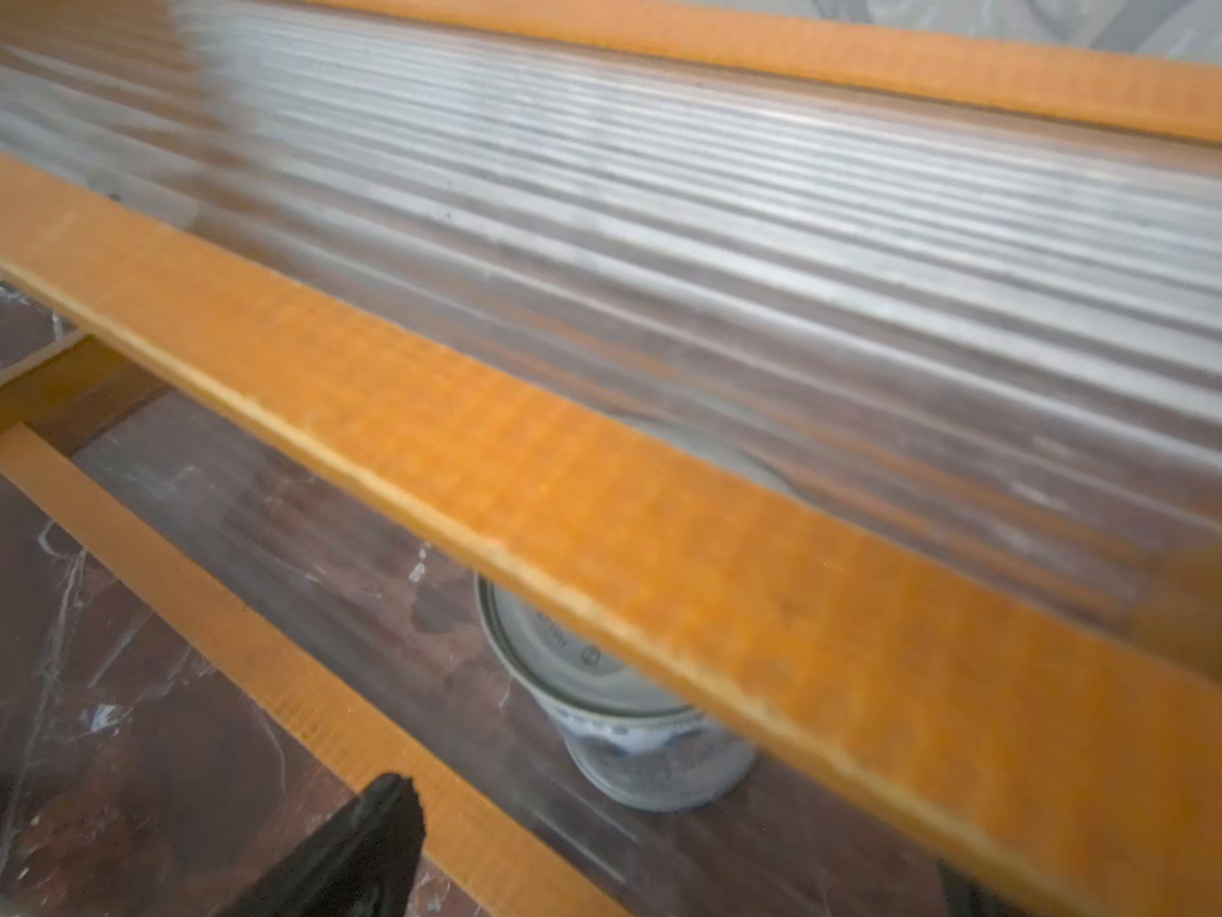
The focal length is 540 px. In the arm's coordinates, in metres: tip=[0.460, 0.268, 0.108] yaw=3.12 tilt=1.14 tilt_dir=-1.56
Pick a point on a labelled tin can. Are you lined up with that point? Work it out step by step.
Labelled tin can: pixel (637, 725)
Spot straight below the gripper: (677, 795)
Error right in the image ~ -0.008 m
Error up in the image ~ 0.012 m
Image right, in the arm's axes = (cos(yaw), sin(yaw)) = (cos(3.12), sin(3.12)) = (-1.000, 0.022)
Image up, in the arm's axes = (-sin(yaw), cos(yaw)) = (-0.022, -1.000)
Move = error right * image right + error up * image up = -0.008 * (-1.000, 0.022) + 0.012 * (-0.022, -1.000) = (0.008, -0.012) m
Target = tip + move = (0.460, 0.268) + (0.008, -0.012) = (0.468, 0.256) m
Distance to move = sqrt(0.008**2 + (-0.012)**2) = 0.014 m
Lined up (within 0.02 m)? 0.014 < 0.02, so yes
